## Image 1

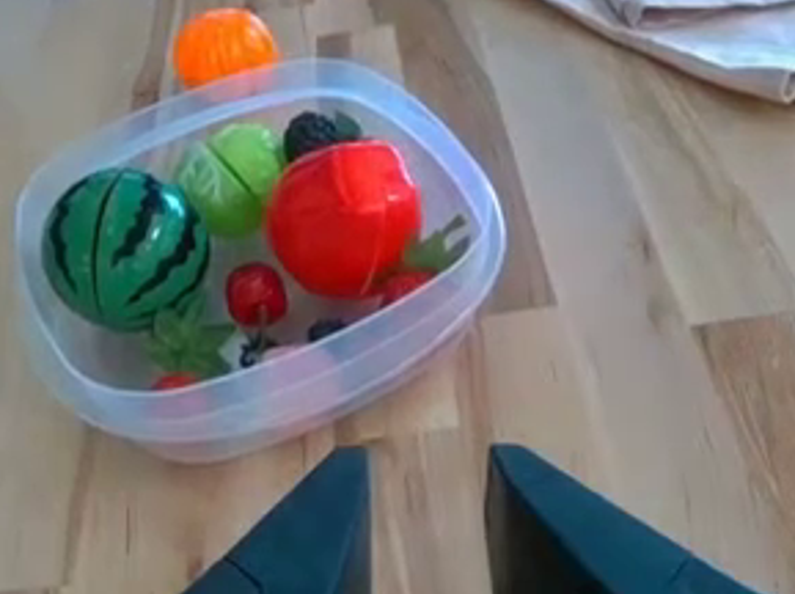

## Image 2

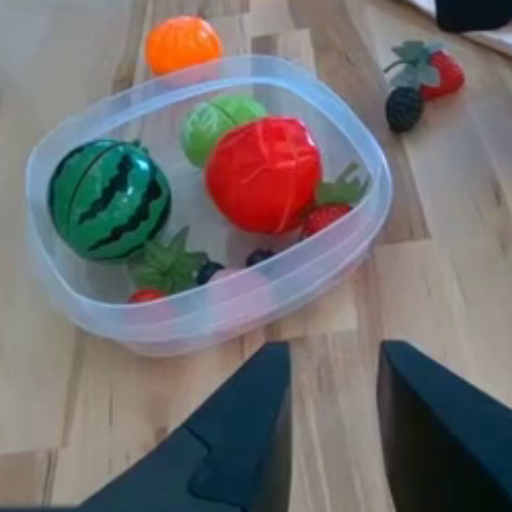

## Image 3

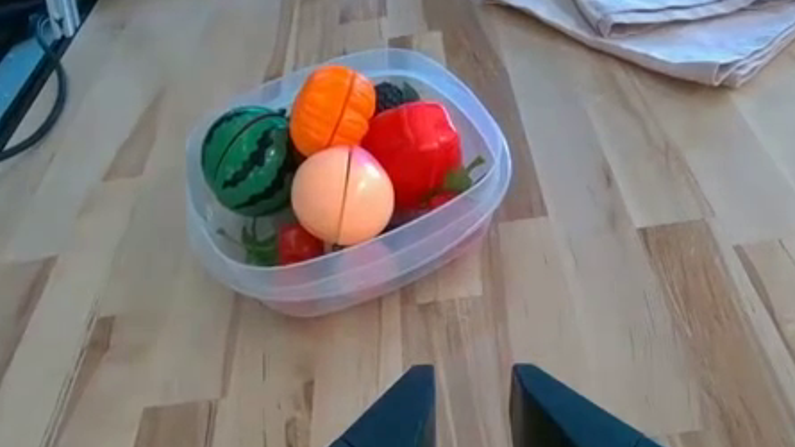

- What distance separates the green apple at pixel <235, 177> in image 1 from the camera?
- 327 mm
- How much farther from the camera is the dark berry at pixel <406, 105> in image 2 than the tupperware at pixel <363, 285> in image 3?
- 120 mm
